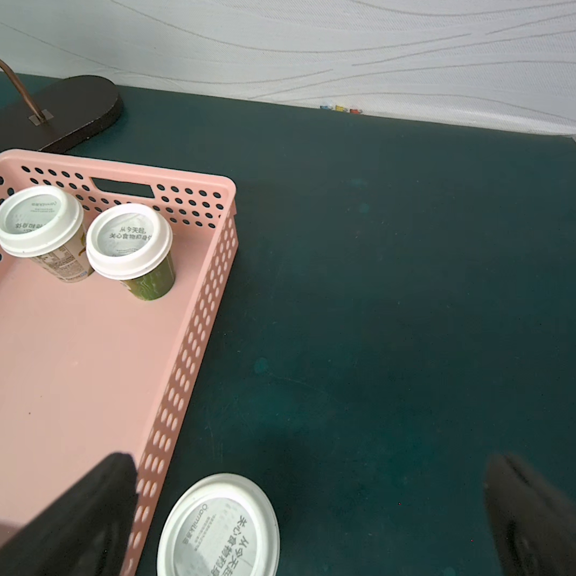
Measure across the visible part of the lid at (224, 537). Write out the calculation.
Real span ≈ 7.0 cm
Edge pixels: (161, 537), (278, 537)
Span in the image = 278 - 161 = 117 px
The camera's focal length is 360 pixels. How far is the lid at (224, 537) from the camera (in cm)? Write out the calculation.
Depth = focal length · real span / span in the image = 360 · 7.0 / 117 = 21.5 cm
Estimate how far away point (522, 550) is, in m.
0.08
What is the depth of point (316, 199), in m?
0.47
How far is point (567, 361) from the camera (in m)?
0.36
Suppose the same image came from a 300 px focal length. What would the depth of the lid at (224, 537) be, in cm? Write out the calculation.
Depth = focal length · real span / span in the image = 300 · 7.0 / 117 = 17.9 cm
